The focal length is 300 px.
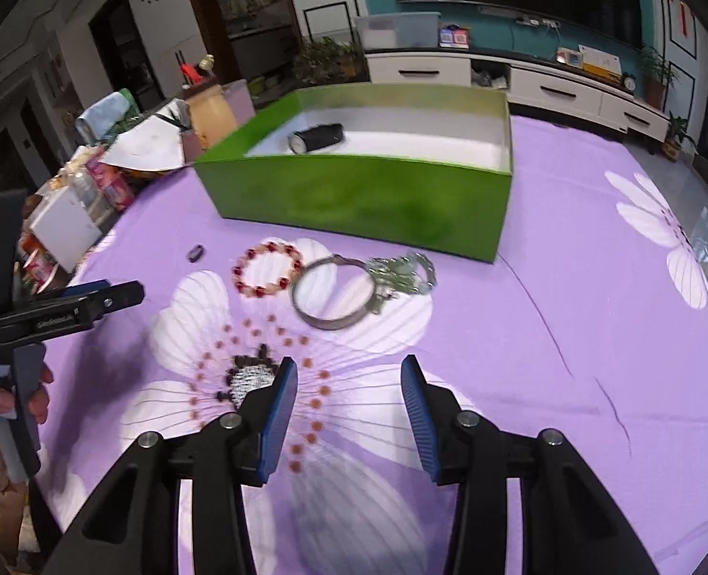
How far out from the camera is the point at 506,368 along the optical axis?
0.150 m

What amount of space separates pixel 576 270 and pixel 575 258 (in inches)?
0.53

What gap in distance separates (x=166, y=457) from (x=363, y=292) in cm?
15.9

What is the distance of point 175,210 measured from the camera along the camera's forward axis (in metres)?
0.338

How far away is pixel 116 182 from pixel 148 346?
397 mm

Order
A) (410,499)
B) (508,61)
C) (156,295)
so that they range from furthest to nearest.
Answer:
(508,61), (156,295), (410,499)

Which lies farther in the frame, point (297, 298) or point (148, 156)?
point (148, 156)

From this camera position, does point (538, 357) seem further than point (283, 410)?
Yes

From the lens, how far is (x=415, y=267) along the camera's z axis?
7.74 inches

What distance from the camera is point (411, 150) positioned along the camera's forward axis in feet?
1.029

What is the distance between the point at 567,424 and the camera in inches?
4.70

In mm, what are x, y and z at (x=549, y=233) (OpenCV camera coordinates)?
(165, -46, 206)

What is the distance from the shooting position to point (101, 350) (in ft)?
0.684

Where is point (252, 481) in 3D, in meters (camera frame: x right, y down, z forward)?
(-0.027, 0.052, 0.062)

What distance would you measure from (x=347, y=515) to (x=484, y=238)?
0.185 metres

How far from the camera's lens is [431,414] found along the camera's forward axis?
0.082m

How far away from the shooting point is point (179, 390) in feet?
0.570

